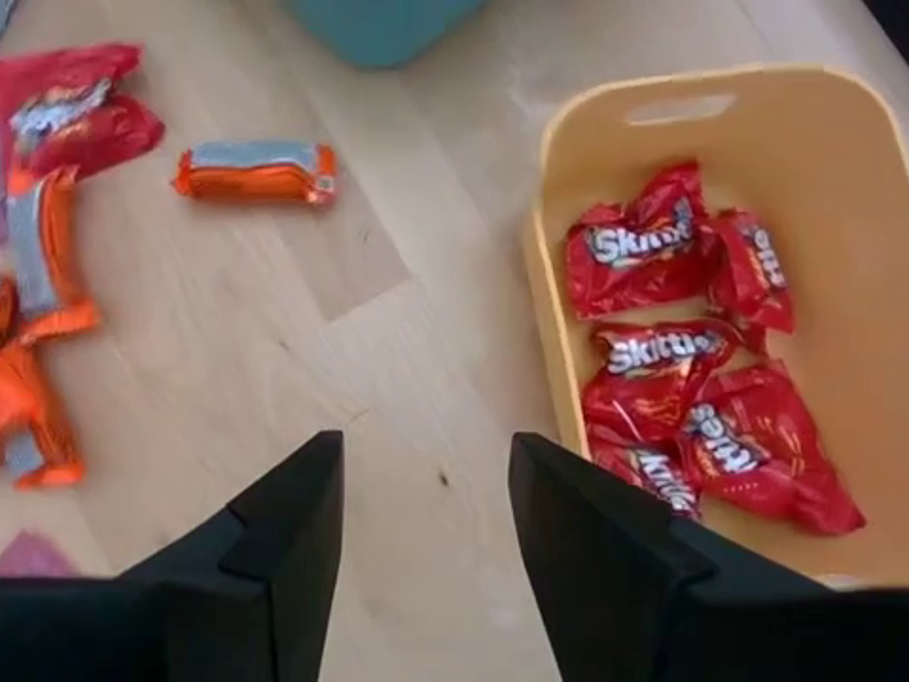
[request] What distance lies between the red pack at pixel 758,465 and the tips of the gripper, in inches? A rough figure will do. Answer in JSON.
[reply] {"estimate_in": 9}
